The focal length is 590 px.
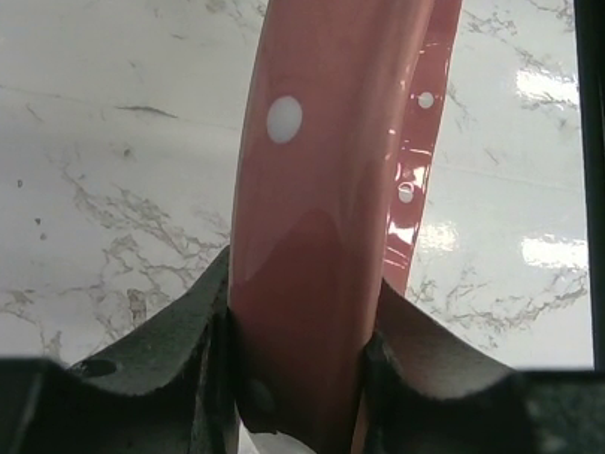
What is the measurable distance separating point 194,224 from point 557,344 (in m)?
0.251

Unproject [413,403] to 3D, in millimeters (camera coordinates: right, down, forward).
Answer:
(10, 16, 53)

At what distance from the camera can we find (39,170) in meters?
0.314

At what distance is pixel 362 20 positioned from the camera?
0.078 m

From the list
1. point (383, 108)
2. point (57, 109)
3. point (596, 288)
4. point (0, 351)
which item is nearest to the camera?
point (383, 108)

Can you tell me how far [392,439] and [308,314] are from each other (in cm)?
2.6

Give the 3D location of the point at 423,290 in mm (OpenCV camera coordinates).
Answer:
(75, 39, 371)

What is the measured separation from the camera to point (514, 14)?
436mm

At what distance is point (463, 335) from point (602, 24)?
0.293 meters

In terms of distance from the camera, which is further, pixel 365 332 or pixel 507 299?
pixel 507 299

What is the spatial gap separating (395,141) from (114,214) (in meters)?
0.270

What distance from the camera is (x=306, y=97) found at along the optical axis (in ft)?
0.265

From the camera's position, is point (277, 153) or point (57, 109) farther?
point (57, 109)

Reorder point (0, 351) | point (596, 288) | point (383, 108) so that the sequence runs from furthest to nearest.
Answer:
point (596, 288), point (0, 351), point (383, 108)

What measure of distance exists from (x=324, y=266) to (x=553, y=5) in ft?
1.491

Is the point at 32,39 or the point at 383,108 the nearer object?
the point at 383,108

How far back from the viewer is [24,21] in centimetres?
32.5

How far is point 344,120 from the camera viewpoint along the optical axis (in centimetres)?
7.8

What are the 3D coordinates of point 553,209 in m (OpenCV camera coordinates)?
(0.177, -0.012, 0.413)

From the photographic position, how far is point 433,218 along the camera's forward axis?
1.253 feet

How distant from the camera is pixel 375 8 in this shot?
7.7 cm

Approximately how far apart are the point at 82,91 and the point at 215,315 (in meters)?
0.272

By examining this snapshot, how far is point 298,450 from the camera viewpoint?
100mm
